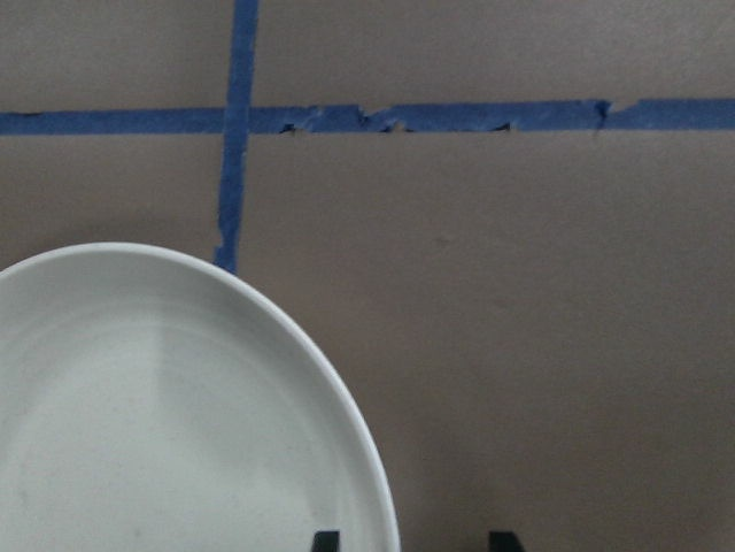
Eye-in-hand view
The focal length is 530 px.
<question>How far from the camera would you say the point at [464, 163] is (millimetres)?</question>
<answer>In this image, the depth of the point at [464, 163] is roughly 178 mm.</answer>
<question>Is the point at [488, 396] located more distant from the camera compared to the point at [52, 444]? Answer yes or no.</question>
<answer>No</answer>
<question>I'd like the distance from the camera to the point at [20, 415]. I need it in millimetres.</question>
<answer>The point at [20, 415] appears at a camera distance of 204 mm.</answer>
<question>How far off is the point at [546, 92] from whoever took this picture (millimetres)?</question>
<answer>Along the camera's viewing axis, the point at [546, 92] is 173 mm out.</answer>
<question>How far does the camera sit from the point at [660, 435] (millimetres)?</question>
<answer>From the lens, the point at [660, 435] is about 161 mm away.</answer>
<question>Distance of the point at [284, 534] from camera < 80 mm? Answer yes or no.</question>
<answer>No</answer>
